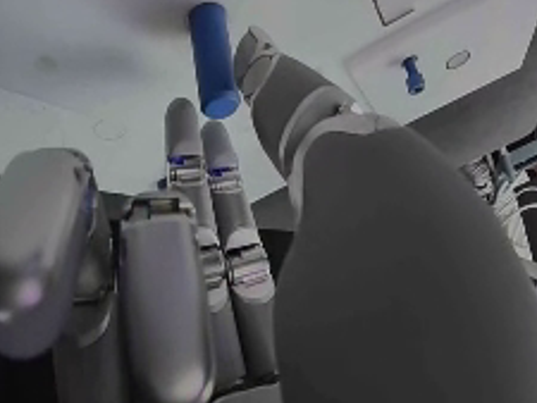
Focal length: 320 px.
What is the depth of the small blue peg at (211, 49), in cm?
11.9
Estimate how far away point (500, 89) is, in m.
0.35
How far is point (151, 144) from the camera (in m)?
0.22
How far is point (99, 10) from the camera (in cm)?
11.1
